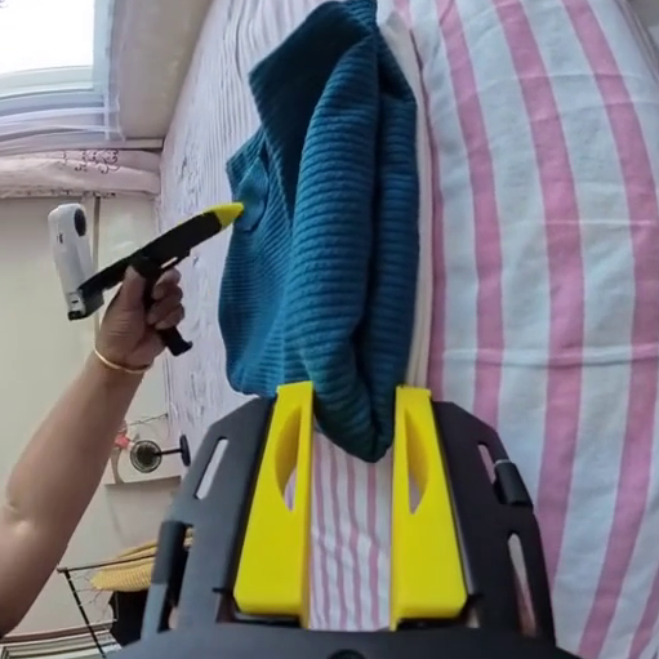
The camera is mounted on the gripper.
Between the spot at (114, 223) and the spot at (640, 170), the greater distance from the camera belongs to the spot at (114, 223).
Of the spot at (468, 351) and the spot at (604, 280), the more remote from the camera is the spot at (468, 351).
Looking through the camera, the spot at (604, 573) is about 11.8 cm away.
When the spot at (493, 222) and the spot at (58, 351) are compared by camera distance, the farther is the spot at (58, 351).
